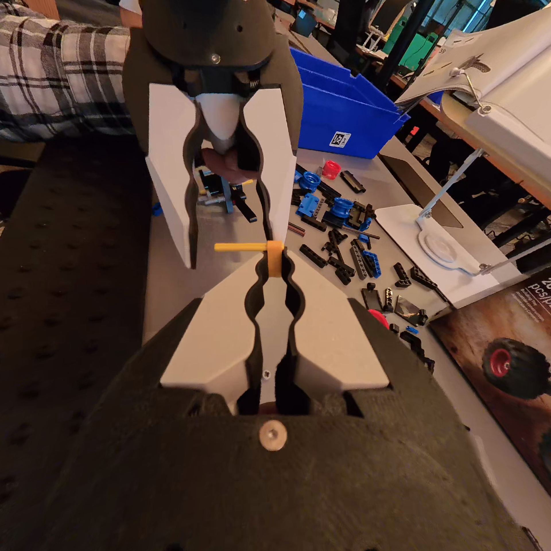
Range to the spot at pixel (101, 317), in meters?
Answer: 0.162 meters, roughly.
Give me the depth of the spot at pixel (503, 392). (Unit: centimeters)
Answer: Its depth is about 23.4 centimeters.
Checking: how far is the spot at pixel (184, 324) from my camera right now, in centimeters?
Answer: Approximately 8.1 centimeters.
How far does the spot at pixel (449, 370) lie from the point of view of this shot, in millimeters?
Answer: The spot at pixel (449, 370) sits about 266 millimeters away.
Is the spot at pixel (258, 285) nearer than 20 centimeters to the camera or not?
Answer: Yes
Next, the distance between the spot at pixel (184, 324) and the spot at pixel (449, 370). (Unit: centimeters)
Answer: roughly 31.0 centimeters
